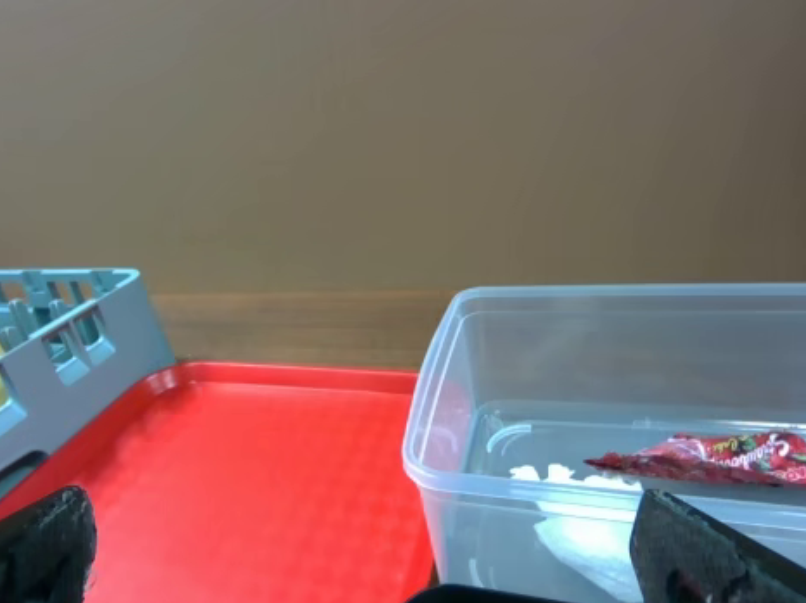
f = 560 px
How much more must the gripper move forward for its fingers to be level with the tub @ (542,361)?
(1) 25.4 cm
(2) 14.0 cm
1
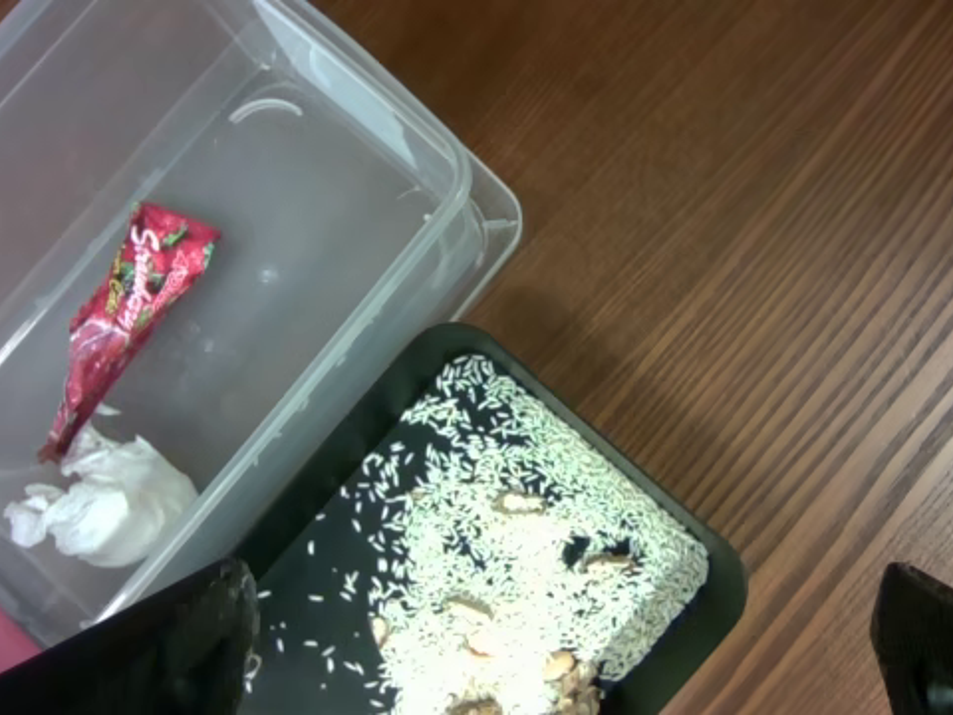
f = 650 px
How much more must the gripper move forward for its fingers to be level with the rice @ (511,519)?
(1) 26.5 cm
(2) 12.6 cm
(3) 18.3 cm
3
